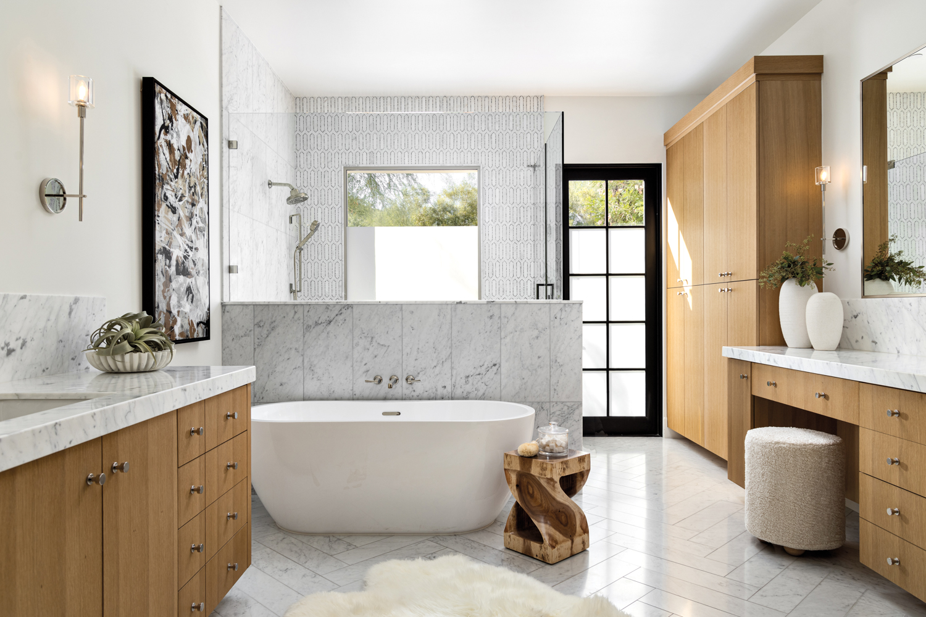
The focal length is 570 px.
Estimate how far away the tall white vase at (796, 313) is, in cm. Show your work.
Edges: (795, 279), (787, 345)
Actual size ≈ 35.2 cm
Size in pixels = √((795 - 787)² + (345 - 279)²) = 66 px
Distance = focal length · actual size / size in pixels = 570 · 35.2 / 66 = 304.0 cm
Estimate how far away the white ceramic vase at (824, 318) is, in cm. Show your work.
Edges: (824, 292), (824, 350)
Actual size ≈ 28.6 cm
Size in pixels = 350 - 292 = 58 px
Distance = focal length · actual size / size in pixels = 570 · 28.6 / 58 = 281.1 cm
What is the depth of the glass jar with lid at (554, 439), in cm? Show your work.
Edges: (552, 421), (552, 456)
Actual size ≈ 15.2 cm
Size in pixels = 456 - 421 = 35 px
Distance = focal length · actual size / size in pixels = 570 · 15.2 / 35 = 247.5 cm
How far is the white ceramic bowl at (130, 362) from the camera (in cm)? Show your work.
Edges: (87, 360), (172, 359)
Actual size ≈ 26.5 cm
Size in pixels = √((172 - 87)² + (360 - 359)²) = 85 px
Distance = focal length · actual size / size in pixels = 570 · 26.5 / 85 = 177.7 cm
